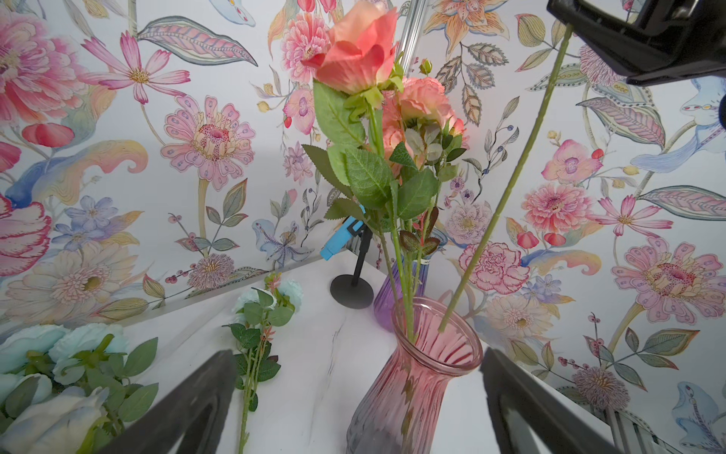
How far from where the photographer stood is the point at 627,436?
49.4 cm

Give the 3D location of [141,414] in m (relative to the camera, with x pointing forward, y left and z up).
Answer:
(0.281, 0.241, -0.200)

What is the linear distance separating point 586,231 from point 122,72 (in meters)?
0.843

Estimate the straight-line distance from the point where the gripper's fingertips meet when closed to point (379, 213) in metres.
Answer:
0.150

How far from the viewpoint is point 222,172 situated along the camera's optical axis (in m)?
0.471

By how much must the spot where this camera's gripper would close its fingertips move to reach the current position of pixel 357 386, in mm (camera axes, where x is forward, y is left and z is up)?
(334, 4, -209)

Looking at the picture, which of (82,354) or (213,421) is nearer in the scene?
(213,421)

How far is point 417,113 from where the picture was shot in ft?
0.859

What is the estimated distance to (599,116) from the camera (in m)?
0.512

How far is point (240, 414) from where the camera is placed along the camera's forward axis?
343 millimetres

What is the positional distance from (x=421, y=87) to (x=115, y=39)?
375mm

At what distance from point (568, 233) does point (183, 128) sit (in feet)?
2.535

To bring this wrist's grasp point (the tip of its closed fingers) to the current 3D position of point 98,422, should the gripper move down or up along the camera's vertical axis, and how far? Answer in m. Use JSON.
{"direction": "down", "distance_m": 0.126}

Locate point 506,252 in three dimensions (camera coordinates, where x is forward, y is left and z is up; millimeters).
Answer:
(639, -369, -73)

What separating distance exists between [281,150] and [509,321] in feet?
2.236

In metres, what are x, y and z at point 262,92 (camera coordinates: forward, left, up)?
(0.474, 0.181, 0.224)

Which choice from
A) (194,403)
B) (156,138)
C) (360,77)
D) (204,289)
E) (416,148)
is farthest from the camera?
(204,289)

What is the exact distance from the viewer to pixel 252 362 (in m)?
0.397

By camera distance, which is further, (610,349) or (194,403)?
(610,349)

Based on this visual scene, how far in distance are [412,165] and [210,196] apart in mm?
399

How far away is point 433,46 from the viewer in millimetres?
690

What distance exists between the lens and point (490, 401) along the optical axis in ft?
0.296

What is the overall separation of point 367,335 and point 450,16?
76.0 centimetres

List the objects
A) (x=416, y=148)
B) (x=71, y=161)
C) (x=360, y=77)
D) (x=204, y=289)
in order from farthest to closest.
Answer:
(x=204, y=289) → (x=71, y=161) → (x=416, y=148) → (x=360, y=77)

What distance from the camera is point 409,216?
0.244 meters

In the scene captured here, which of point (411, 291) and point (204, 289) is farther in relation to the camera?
point (204, 289)

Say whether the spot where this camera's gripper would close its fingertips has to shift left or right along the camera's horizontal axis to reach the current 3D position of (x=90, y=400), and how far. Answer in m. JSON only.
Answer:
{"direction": "left", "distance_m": 0.254}
